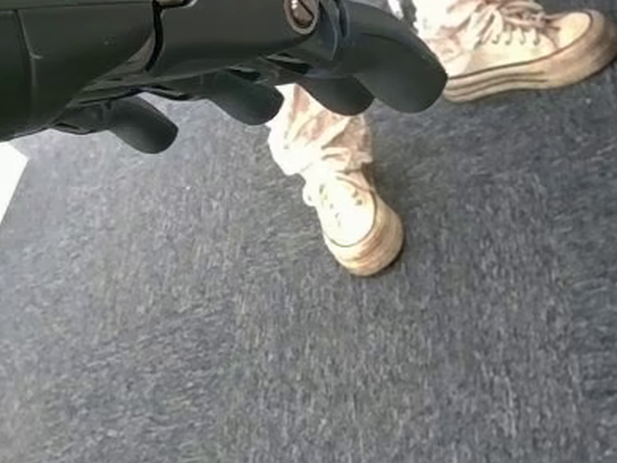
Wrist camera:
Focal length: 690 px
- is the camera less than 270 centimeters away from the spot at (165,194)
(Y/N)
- Y
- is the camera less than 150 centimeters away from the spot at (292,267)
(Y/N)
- Y
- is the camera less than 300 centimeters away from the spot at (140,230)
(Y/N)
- Y
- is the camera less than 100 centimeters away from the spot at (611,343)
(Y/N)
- Y
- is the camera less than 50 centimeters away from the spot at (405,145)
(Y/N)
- N
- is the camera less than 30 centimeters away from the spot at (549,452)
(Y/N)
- N
